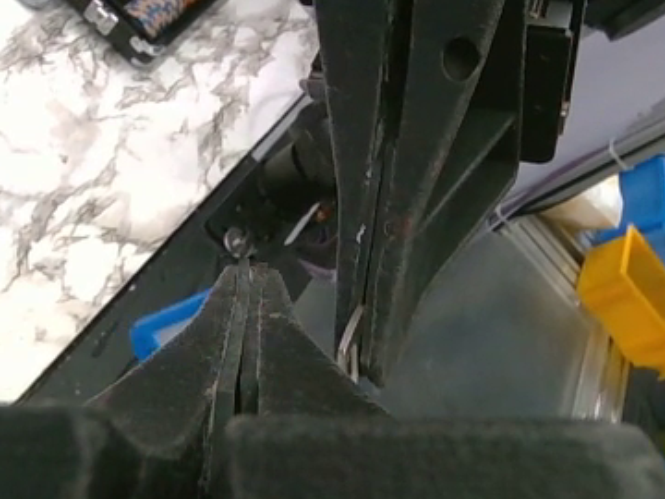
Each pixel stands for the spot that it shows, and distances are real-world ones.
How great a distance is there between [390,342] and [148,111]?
539 millimetres

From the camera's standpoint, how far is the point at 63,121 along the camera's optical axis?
595 mm

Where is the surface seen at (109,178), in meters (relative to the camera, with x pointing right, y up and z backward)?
(-0.191, 0.061, -0.607)

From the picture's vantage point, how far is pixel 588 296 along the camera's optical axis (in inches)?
40.91

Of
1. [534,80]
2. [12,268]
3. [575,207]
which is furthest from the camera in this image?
[575,207]

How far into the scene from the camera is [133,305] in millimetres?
580

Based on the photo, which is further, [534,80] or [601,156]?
[601,156]

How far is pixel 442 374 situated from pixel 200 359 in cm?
72.4

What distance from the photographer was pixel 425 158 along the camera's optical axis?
16.5 centimetres

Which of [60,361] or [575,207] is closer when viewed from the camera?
[60,361]

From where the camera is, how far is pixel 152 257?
23.88 inches

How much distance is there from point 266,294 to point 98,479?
0.283 ft

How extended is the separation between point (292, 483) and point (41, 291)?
54.5cm

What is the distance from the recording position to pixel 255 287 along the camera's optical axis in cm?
13.1

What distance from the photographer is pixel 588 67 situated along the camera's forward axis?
2.711ft

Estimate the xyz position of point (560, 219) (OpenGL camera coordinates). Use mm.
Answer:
(326, 45, -1062)

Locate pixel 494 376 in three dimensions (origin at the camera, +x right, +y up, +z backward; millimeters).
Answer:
(184, -144, -857)

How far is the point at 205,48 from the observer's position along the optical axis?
740mm

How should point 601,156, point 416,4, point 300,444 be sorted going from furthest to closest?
point 601,156 > point 416,4 > point 300,444

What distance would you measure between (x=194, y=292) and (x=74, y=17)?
0.279 metres

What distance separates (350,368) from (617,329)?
95.3 cm

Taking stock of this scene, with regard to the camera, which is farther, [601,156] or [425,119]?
[601,156]

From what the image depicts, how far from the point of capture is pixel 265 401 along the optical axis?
3.23 inches
